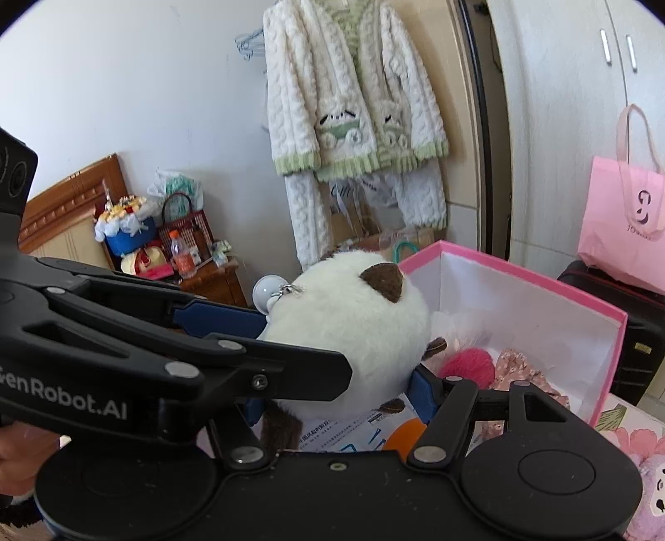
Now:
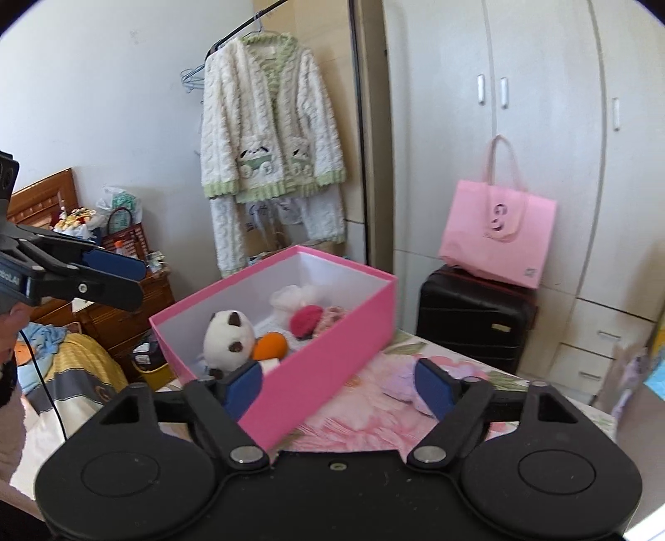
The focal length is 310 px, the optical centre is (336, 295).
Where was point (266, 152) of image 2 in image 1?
[352, 117]
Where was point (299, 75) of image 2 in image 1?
[381, 29]
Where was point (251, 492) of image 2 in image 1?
on the gripper
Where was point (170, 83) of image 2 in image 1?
[224, 54]
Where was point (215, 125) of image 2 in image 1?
[284, 85]
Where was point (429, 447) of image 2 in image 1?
on the gripper
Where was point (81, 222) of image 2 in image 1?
[129, 211]
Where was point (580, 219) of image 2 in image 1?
out of view
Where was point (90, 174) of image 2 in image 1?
[139, 159]
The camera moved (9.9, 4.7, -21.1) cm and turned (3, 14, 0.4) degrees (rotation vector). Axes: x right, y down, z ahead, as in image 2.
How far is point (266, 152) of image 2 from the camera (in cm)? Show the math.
In image 1: (352, 117)
Lens distortion: too large to triangulate
Depth by eye ≈ 97.5 cm
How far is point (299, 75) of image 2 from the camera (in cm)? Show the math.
In image 1: (381, 29)
Lens distortion: too large to triangulate
Depth by eye ≈ 95.3 cm
